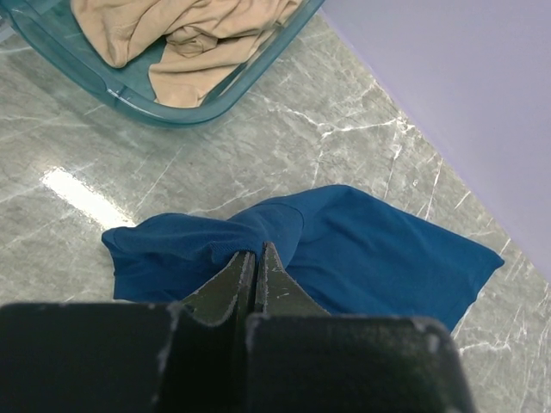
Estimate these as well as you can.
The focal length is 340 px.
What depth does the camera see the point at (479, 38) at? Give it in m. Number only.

0.43

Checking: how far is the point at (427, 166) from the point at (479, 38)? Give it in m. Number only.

0.21

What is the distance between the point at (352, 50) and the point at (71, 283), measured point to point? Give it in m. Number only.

0.50

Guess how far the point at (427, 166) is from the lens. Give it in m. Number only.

0.58

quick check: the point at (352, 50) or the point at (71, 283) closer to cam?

point at (71, 283)

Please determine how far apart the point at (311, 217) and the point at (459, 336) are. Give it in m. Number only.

0.36

